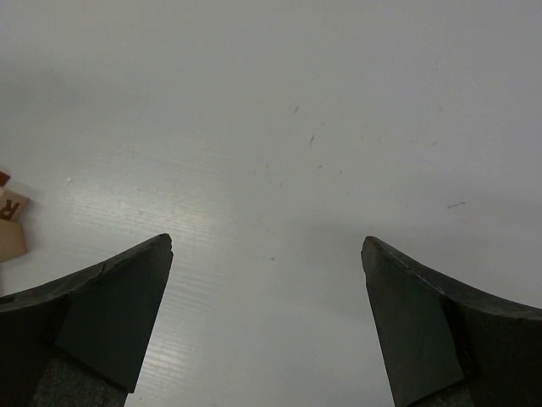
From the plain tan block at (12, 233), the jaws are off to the right as seen in the photo.
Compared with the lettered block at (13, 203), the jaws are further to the right in the image.
